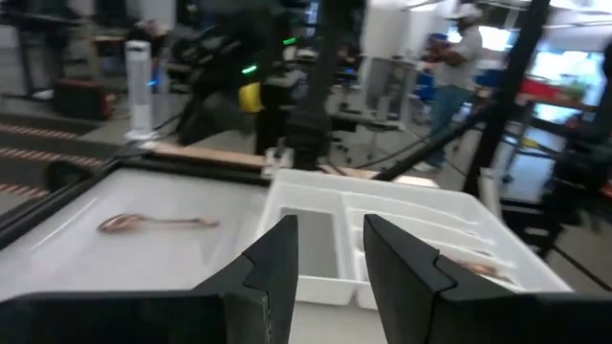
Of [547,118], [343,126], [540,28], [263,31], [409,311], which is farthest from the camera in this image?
[547,118]

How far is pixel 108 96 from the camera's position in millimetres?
3467

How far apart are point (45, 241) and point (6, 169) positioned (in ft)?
8.493

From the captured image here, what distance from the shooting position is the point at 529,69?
0.564 m

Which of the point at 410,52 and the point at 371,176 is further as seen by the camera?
the point at 410,52

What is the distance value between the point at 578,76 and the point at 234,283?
470.0 centimetres

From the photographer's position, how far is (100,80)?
12.543ft

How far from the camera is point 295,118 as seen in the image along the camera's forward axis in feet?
1.930

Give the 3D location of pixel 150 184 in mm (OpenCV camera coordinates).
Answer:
(-290, 18, 566)

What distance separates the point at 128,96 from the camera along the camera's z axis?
3866mm

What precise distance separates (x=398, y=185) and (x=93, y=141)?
10.606 feet

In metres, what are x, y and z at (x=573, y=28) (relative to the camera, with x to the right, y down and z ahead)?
(3.221, -1.790, 3.735)

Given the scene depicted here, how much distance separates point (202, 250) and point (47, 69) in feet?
14.999

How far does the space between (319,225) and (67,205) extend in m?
0.390

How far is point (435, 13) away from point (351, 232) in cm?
420.1

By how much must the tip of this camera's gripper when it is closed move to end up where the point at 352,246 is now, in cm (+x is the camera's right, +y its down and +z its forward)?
(4.7, 7.3, 29.4)

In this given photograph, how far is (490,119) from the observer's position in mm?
608

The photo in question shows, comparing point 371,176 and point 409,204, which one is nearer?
point 409,204

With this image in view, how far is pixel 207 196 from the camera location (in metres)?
0.558

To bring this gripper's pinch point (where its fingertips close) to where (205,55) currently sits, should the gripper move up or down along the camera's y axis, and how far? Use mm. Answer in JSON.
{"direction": "up", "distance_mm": 150}

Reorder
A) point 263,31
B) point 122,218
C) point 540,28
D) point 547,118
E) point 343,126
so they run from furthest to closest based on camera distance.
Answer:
1. point 547,118
2. point 343,126
3. point 540,28
4. point 122,218
5. point 263,31

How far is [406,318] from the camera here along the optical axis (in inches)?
2.92

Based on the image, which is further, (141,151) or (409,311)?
(141,151)

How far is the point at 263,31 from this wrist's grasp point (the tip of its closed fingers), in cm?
28.6

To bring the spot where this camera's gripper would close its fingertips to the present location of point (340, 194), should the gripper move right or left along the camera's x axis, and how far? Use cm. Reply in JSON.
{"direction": "right", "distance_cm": 4.7}

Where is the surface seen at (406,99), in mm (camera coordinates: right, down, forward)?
(1125, -862, 3540)

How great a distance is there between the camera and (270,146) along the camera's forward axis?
3.917ft
